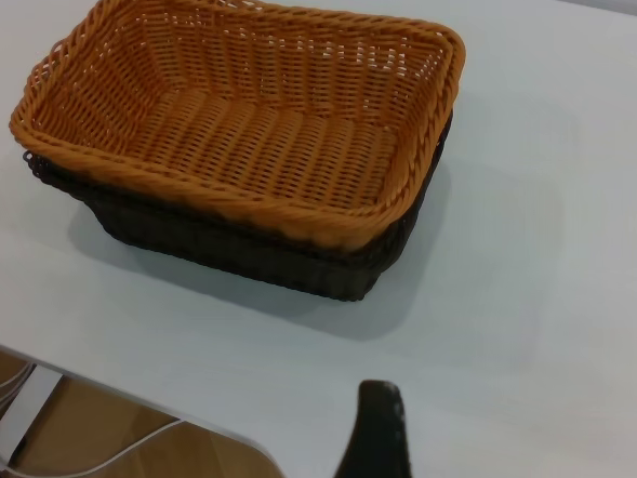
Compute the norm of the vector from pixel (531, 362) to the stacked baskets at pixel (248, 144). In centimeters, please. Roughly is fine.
29 cm.
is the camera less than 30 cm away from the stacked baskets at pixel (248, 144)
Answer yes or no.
No.
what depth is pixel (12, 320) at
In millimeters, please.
533 mm.
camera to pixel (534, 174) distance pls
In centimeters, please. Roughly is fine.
59 cm.
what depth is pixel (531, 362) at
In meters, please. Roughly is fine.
0.49 m.
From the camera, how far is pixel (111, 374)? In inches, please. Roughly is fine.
20 in.
